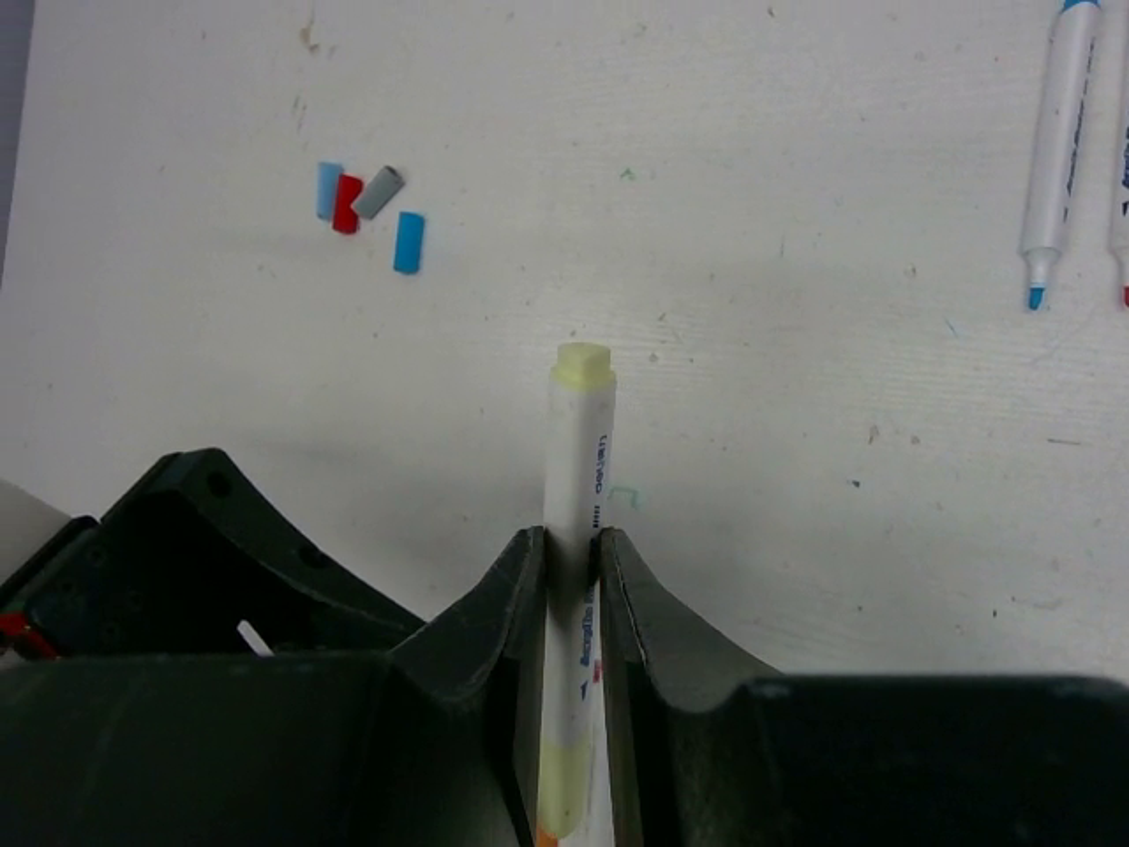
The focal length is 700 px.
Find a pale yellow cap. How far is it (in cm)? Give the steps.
Position in the image: (583, 369)
Opposite edges: (554, 367), (609, 367)
Size in pixels = 609 − 554 = 55 px
Real size ≈ 1.0 cm
Distance from the camera = focal length × real size ÷ size in pixels = 700 × 1.0 ÷ 55 = 12.7 cm
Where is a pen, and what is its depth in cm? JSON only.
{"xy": [1076, 27], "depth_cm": 24.2}
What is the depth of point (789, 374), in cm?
28.5
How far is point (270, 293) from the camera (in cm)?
41.0
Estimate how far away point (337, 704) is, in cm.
3.3
